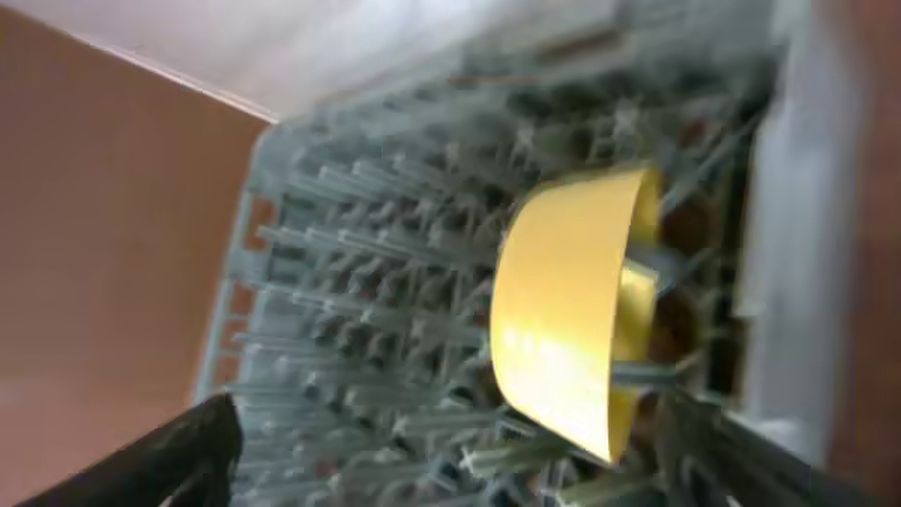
how far from the yellow bowl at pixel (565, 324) are the gripper tips right now
=> 3 inches
Could you estimate how far the rack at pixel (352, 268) is from the camera?
=> 18 inches
If I wanted my jaws lined up with the rack, how far would I slide sideways?
=> left: 4 inches
